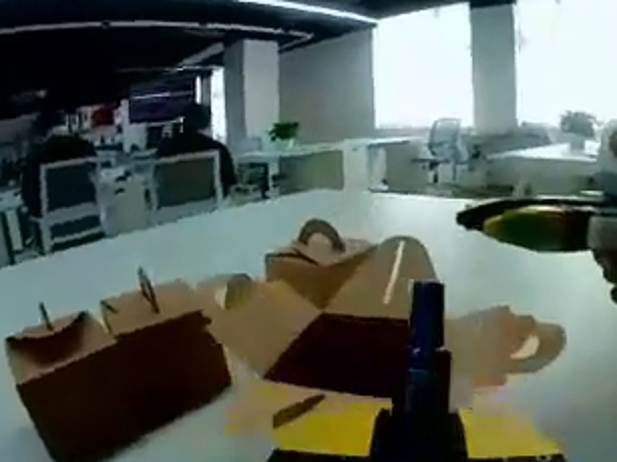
Question: Which sits in front relative to the camera, the surface at (543, 334) or the surface at (77, 221)? Answer in a sentence.
Answer: Between the surface at (543, 334) and the surface at (77, 221), the one closer to the camera is the surface at (543, 334).

Question: Which one is closer to the lens, the surface at (439, 219) or the surface at (210, 448), in this image? Answer in a sentence.
Answer: Between the surface at (210, 448) and the surface at (439, 219), the nearer to the camera turns out to be the surface at (210, 448).

Question: Check: the surface at (322, 177) nearer than 100 inches to camera? Return a boolean.
Answer: False

Question: Judging by depth only, is the surface at (123, 402) nearer to the viewer than the surface at (465, 29)? Return a boolean.
Answer: True

